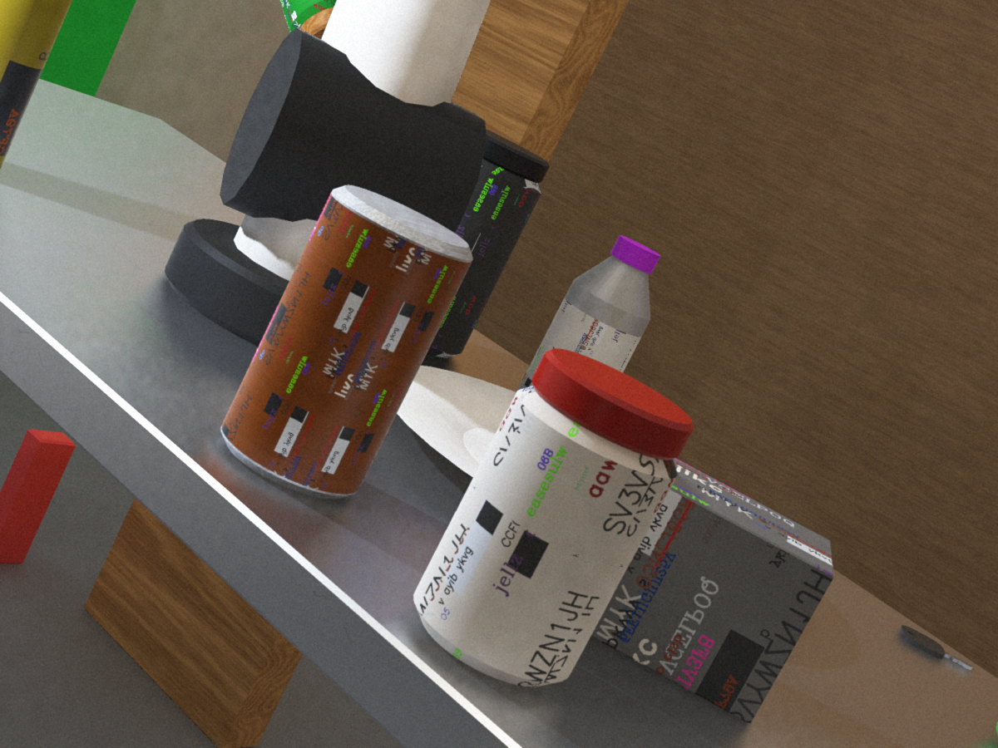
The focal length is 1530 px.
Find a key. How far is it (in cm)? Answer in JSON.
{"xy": [929, 645], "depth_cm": 91.2}
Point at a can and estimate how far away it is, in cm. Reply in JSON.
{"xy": [344, 343], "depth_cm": 62.7}
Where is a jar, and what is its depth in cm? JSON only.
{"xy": [551, 519], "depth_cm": 53.9}
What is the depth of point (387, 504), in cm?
68.7
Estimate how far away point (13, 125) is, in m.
0.902
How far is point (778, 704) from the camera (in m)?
0.684
